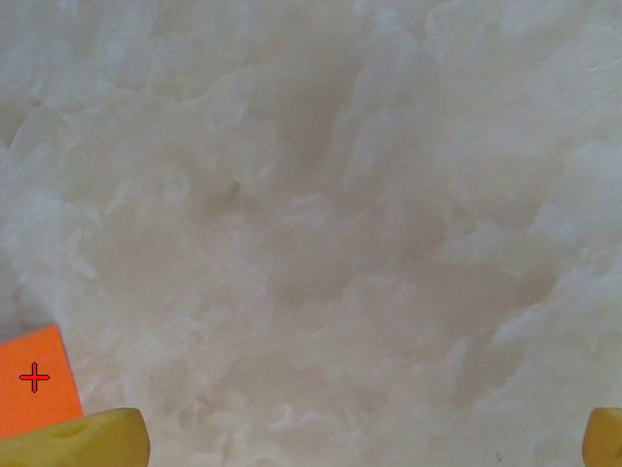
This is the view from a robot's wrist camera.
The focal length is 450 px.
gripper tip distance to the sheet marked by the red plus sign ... 0.182 meters
